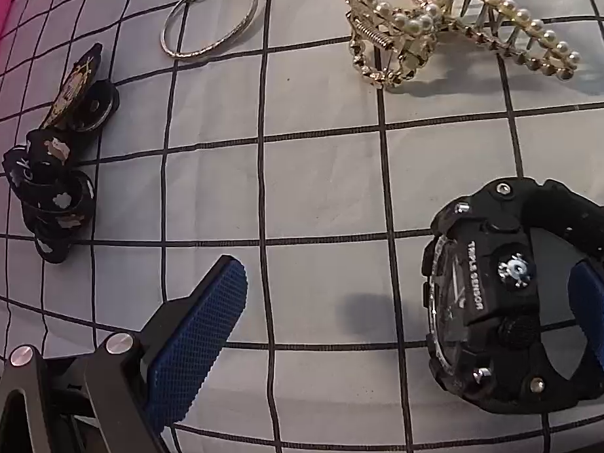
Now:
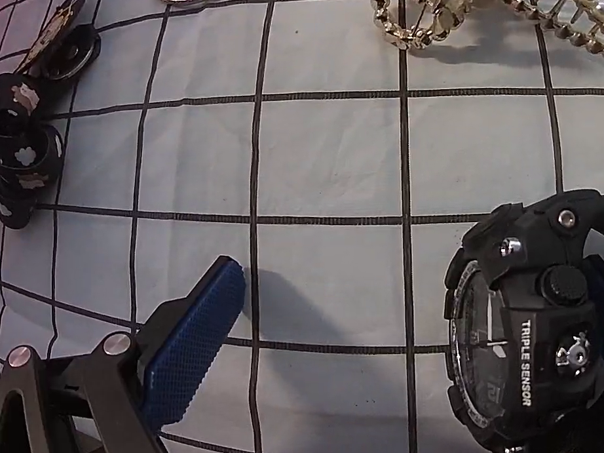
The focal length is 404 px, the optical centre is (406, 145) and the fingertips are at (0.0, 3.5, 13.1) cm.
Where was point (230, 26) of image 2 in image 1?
[229, 80]
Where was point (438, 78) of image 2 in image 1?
[411, 111]
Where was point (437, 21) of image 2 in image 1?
[403, 64]
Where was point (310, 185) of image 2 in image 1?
[308, 211]
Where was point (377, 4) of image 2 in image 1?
[353, 51]
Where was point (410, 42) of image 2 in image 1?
[383, 83]
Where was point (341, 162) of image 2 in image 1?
[333, 189]
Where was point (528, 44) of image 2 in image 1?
[490, 72]
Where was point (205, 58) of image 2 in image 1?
[212, 108]
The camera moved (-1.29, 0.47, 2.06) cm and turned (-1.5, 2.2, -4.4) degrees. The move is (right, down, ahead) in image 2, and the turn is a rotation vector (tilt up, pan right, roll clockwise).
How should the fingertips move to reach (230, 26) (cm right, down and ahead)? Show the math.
Same point in image 1: (229, 80)
Lens distortion: too large to triangulate
Depth by eye ≈ 13.1 cm
Right of the camera ≈ -6.3 cm
Down from the camera ≈ -4.3 cm
From the fingertips = (right, down, depth) - fingertips = (-6.3, -4.3, 13.1) - (0.0, 3.5, 13.1) = (-6.3, -7.8, 0.0) cm
Between the fingers? no
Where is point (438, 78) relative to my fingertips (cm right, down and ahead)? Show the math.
Same point in image 1: (411, 111)
Lens distortion: small
Corrected for the turn = (411, 111) rotated by (1.5, -2.2, 4.4) degrees = (399, 100)
Shift in x = 399 - 438 = -39 px
Pixels from centre = 399 - 406 = -7 px
Depth = (focal length × move right - pixels from centre × move ahead) / shift = (404 × (-1.29) - (-7) × 2.06) / (-39) = (-521.16 - (-14.42)) / (-39) = -506.74 / (-39) = 13.0 cm
Right of the camera = (x - centre x) × depth / focal length = (438 - 406) × 13.0 / 404 = 1.0 cm
Down from the camera = (y - centre y) × depth / focal length = (78 - 145) × 13.0 / 404 = -2.2 cm
From the fingertips = (right, down, depth) - fingertips = (1.0, -2.2, 13.0) - (0.0, 3.5, 13.1) = (1.0, -5.7, -0.1) cm
Between the fingers? no
